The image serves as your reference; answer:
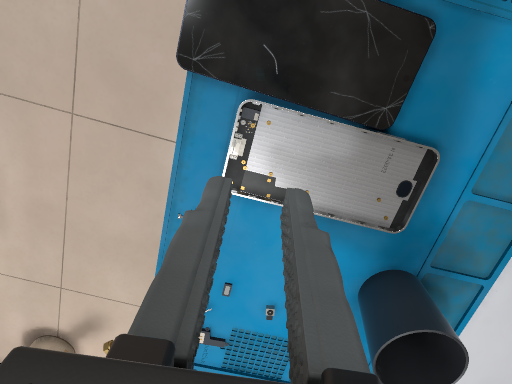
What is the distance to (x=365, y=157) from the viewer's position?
27.2cm

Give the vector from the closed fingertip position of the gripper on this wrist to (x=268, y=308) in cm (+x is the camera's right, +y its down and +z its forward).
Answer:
(1.1, 10.7, 16.4)

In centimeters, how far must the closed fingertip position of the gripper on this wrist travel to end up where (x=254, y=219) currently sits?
13.2

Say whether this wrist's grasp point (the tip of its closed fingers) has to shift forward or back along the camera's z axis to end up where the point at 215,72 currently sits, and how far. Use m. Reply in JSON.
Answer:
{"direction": "forward", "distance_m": 0.073}

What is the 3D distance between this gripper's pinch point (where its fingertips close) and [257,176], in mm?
114

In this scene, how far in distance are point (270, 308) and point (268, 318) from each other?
17 millimetres

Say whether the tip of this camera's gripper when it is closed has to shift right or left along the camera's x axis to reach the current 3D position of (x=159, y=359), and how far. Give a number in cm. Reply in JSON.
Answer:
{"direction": "left", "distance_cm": 1.9}

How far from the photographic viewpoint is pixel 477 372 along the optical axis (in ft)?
1.215

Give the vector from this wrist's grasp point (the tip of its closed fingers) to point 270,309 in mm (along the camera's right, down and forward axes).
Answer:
(13, 108, 164)

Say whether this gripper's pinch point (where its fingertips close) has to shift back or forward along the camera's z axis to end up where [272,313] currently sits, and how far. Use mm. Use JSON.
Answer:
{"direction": "forward", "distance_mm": 165}

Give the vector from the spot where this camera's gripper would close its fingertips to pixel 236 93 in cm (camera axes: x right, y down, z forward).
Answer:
(-1.5, -7.5, 8.8)

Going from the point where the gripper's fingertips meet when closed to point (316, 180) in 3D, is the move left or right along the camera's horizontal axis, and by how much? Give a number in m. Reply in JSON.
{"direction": "right", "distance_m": 0.048}

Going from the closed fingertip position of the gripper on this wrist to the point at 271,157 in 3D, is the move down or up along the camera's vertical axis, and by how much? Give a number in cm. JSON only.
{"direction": "up", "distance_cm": 3.0}

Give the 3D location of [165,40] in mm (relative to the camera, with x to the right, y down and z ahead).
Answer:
(-217, -364, 843)

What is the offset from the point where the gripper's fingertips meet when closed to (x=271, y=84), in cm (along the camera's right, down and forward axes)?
(1.0, -7.8, 7.6)

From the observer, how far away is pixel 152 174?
98.7 centimetres

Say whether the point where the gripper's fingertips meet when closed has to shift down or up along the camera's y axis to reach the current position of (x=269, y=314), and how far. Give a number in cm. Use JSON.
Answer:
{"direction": "down", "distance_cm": 11.3}

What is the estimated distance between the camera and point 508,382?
0.375m
